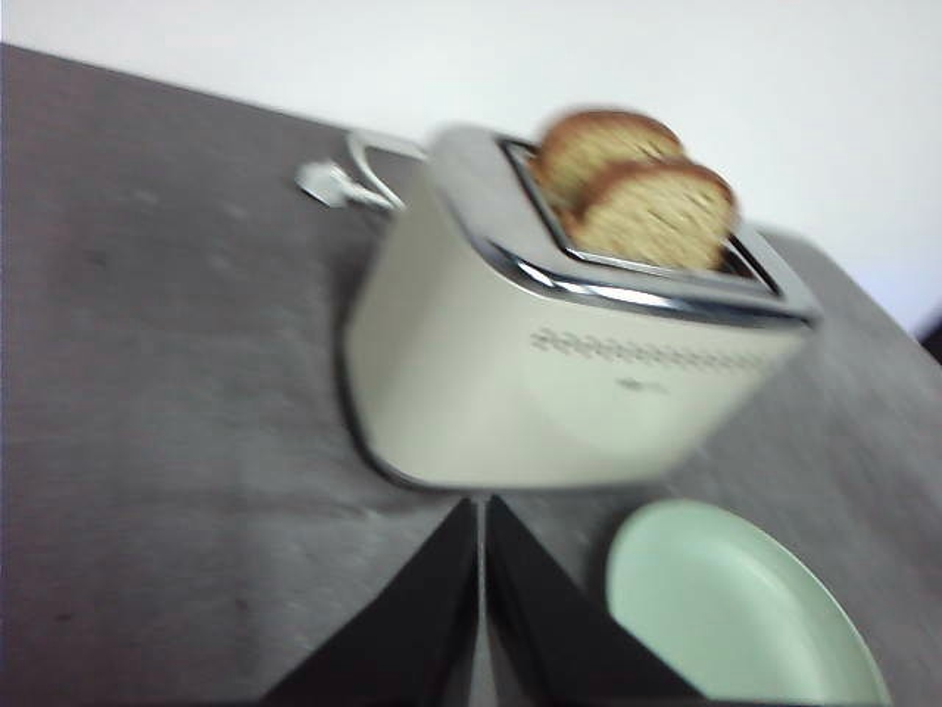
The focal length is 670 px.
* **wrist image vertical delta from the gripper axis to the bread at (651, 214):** Up: 1.6 cm
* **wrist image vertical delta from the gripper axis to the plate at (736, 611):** Down: 25.5 cm
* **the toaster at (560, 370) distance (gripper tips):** 22.6 cm
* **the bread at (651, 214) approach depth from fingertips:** 25.4 cm
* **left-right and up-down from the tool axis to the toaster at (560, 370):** Right: 3.9 cm, then down: 5.8 cm
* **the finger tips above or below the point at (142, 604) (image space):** Above
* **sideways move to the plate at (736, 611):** Right: 17.3 cm
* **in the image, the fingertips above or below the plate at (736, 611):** Above
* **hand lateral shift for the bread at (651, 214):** Right: 8.9 cm
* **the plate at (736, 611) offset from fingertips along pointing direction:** 26.3 cm
